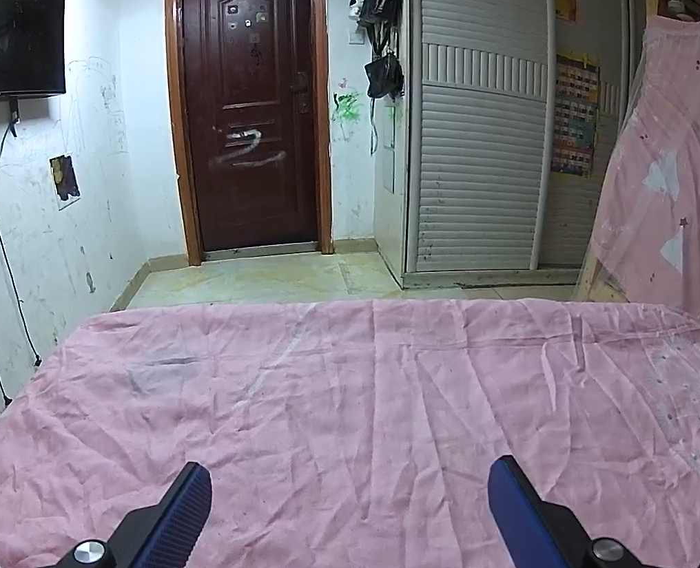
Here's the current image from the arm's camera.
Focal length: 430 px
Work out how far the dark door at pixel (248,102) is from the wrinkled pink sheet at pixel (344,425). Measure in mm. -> 2507 millimeters.
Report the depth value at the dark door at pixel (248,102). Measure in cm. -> 233.6 centimeters.
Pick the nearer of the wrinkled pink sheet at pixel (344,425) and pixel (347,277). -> The wrinkled pink sheet at pixel (344,425).
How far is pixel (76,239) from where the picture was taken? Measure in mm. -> 1571 millimeters.
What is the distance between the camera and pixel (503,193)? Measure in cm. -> 202.8 centimeters.
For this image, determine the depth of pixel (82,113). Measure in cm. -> 159.0 centimeters.
